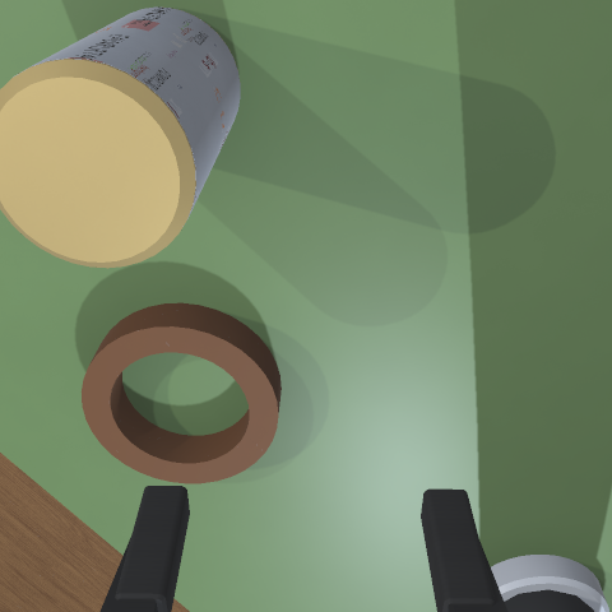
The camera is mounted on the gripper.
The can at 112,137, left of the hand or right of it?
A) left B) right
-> A)
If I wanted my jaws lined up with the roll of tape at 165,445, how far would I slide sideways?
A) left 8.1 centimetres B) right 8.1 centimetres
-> A)
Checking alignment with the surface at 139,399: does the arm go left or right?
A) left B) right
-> A)
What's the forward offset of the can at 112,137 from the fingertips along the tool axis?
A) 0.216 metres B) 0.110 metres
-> B)
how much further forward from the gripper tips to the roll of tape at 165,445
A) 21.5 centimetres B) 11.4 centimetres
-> A)
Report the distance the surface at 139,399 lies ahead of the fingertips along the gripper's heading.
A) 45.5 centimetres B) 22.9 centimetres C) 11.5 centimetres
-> B)
